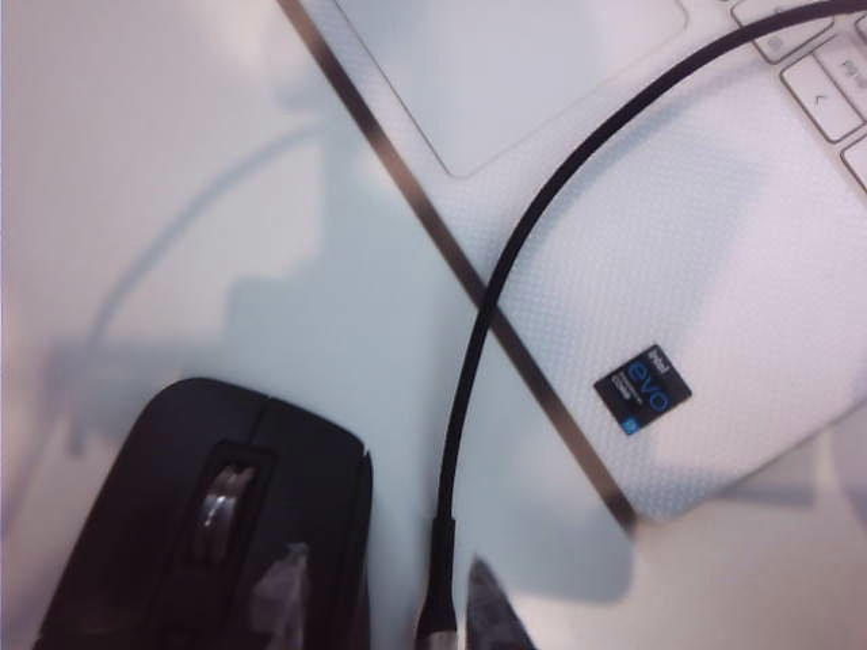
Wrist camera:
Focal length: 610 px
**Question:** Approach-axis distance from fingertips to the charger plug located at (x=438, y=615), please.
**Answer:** Estimated 22 mm.

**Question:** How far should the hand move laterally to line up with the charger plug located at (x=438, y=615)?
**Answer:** 8 mm right to line up with the charger plug located at (x=438, y=615).

